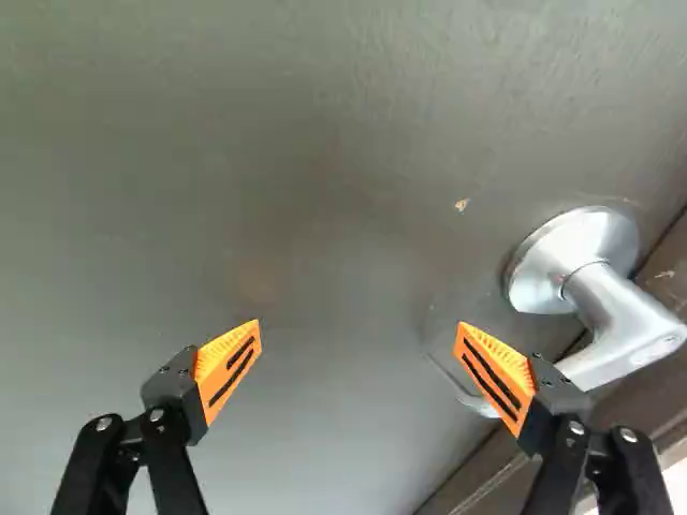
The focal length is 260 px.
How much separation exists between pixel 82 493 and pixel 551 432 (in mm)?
168

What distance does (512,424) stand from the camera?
11.8cm

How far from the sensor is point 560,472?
83mm

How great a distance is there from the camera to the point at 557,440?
95 mm

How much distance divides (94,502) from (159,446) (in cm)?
2.1

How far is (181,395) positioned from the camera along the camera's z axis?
109 millimetres

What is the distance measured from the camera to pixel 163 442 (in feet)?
0.307

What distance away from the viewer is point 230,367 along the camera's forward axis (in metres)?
0.146

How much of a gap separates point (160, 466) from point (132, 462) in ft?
0.116

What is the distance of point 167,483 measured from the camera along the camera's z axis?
0.081 metres

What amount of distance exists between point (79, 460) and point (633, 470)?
0.192 m

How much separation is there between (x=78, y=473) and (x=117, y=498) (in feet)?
0.061

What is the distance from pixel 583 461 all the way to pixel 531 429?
19 millimetres

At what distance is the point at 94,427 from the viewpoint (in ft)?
0.314

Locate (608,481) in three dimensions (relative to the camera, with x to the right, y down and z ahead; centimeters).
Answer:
(9.1, 7.6, 8.6)

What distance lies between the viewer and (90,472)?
0.082 metres

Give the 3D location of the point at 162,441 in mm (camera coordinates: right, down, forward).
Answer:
(-71, 65, 94)

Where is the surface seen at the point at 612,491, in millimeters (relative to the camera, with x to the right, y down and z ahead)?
(87, 75, 81)
